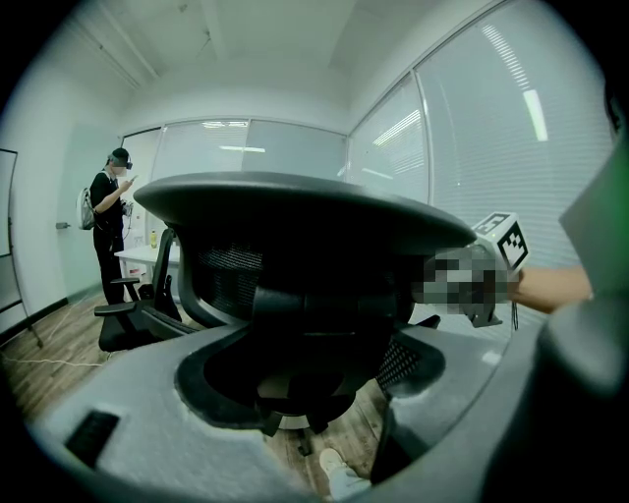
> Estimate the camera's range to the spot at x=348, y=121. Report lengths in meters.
Its depth is about 1.610m.
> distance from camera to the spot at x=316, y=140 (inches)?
Roughly 63.2in.
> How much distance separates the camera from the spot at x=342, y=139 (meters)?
Looks like 1.665m.
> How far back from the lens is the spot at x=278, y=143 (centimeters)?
151.5cm or so.
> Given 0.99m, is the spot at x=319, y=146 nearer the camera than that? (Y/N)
N
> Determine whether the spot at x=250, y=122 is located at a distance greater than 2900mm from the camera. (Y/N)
N
